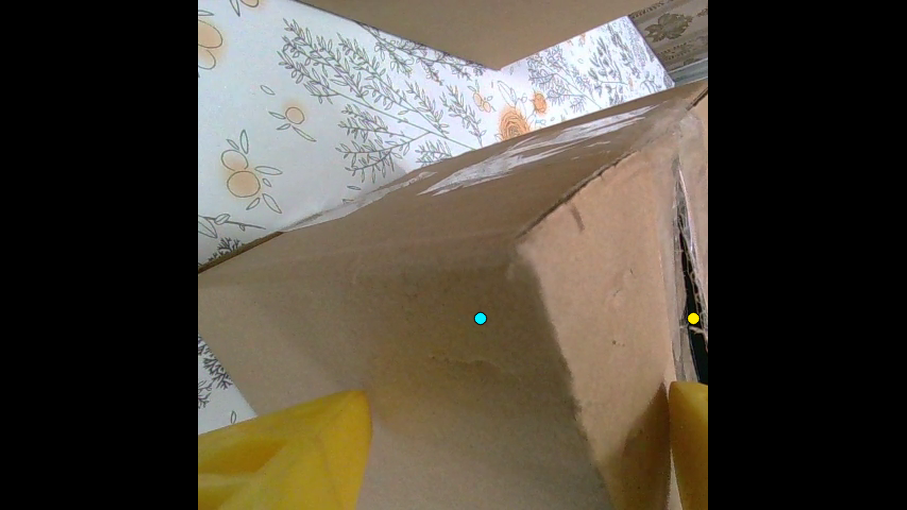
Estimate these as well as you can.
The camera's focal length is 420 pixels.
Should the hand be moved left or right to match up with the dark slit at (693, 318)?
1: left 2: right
2: right
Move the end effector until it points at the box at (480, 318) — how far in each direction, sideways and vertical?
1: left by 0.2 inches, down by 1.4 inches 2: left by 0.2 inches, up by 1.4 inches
2: left by 0.2 inches, up by 1.4 inches
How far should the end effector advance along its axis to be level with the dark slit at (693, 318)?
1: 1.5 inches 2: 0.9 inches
2: 0.9 inches
